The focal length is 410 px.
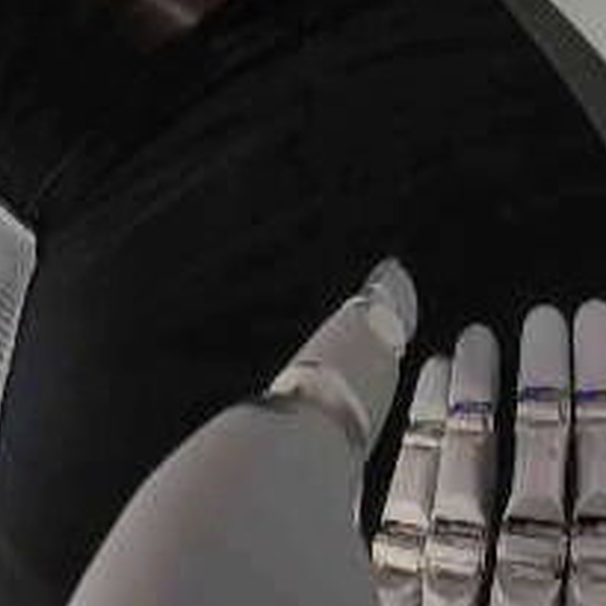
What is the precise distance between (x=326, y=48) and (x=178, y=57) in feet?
1.875

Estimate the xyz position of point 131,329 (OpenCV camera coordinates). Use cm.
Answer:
(-44.4, 3.7, 100.9)

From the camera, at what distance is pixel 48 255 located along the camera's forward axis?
151.9 centimetres

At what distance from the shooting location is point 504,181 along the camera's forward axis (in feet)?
2.366

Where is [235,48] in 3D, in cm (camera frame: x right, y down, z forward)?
(-24.4, -75.2, 141.5)

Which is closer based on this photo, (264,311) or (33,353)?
(264,311)

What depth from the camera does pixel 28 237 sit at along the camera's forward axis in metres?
1.585

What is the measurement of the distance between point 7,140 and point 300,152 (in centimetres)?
119.3

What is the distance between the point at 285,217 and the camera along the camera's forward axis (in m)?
0.921

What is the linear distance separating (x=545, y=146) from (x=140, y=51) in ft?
4.279

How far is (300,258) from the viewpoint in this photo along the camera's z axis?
844mm

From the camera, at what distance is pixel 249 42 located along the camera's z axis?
1388mm

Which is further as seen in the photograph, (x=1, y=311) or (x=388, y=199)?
(x=1, y=311)

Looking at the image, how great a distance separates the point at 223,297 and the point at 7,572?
923 mm

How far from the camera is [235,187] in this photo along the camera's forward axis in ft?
3.482

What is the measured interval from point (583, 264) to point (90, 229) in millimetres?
1486

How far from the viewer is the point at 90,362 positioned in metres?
1.049

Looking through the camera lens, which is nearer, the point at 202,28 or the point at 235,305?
the point at 235,305

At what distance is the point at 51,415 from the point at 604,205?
140.2 centimetres

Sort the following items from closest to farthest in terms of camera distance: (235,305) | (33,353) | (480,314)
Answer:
(480,314), (235,305), (33,353)

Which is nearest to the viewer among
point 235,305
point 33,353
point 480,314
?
point 480,314

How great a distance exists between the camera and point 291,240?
0.878m

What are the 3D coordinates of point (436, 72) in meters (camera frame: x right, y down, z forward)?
(0.311, -0.473, 0.946)
